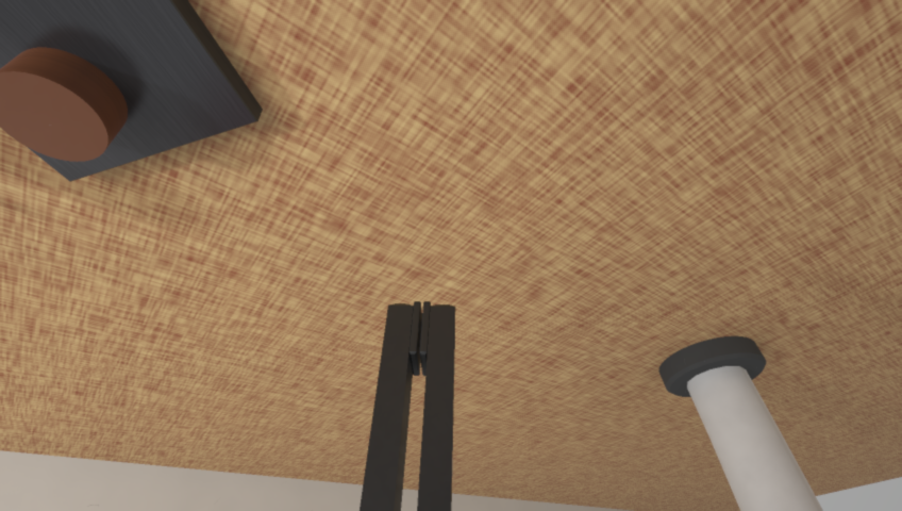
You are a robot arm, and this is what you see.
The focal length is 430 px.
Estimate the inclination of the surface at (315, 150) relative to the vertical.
about 90 degrees
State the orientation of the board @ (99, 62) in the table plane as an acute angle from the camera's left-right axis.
about 74 degrees
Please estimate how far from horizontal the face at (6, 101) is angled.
about 0 degrees
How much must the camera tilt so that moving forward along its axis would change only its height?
about 49 degrees
